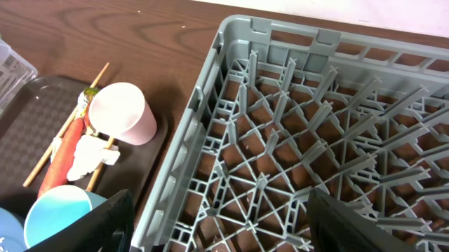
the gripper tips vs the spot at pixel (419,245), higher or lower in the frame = higher
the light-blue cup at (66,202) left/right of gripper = left
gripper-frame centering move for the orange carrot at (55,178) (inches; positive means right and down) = -9.7, 5.5
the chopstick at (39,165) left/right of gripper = left
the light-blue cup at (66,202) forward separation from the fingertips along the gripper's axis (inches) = 5.6
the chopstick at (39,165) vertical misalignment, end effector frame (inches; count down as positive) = 5.4
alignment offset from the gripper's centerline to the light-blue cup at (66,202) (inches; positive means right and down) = -7.7, 5.3
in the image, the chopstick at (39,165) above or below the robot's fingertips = above
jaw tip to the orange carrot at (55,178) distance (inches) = 13.5
